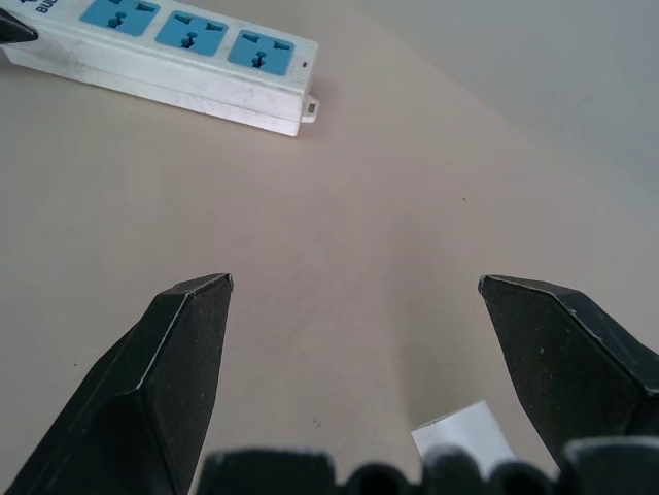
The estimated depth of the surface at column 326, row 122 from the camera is 10.9 inches.
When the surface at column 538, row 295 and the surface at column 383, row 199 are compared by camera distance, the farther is the surface at column 383, row 199.
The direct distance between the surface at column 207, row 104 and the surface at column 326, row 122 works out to 3.1 inches.
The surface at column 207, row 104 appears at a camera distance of 9.7 inches.
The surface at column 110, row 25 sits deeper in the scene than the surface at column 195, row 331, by 5.9 inches.
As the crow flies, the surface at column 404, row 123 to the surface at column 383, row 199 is 3.0 inches.
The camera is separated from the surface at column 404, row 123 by 11.5 inches.
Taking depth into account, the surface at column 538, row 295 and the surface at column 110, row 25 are 10.1 inches apart.
